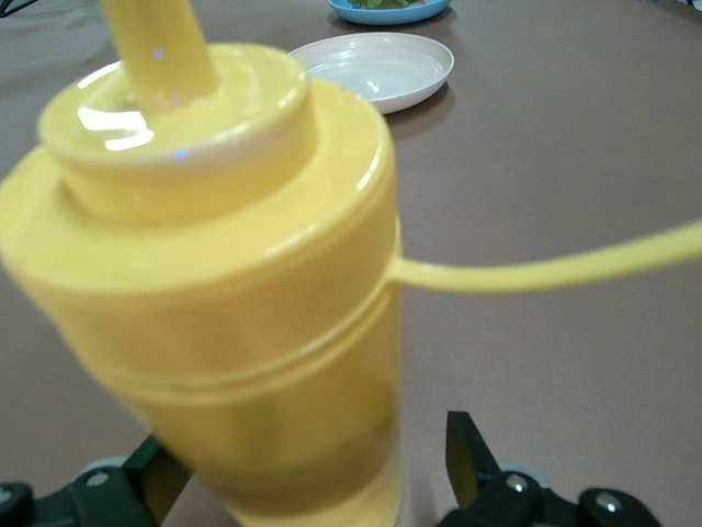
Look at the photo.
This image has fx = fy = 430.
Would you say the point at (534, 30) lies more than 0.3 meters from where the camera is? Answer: yep
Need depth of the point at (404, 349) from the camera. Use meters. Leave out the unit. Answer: 0.226
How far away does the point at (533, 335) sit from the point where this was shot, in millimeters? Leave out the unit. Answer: 224
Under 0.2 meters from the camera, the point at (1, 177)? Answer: nope
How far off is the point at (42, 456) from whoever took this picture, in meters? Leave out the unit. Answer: 0.204
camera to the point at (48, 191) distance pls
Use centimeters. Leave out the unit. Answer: 8.5
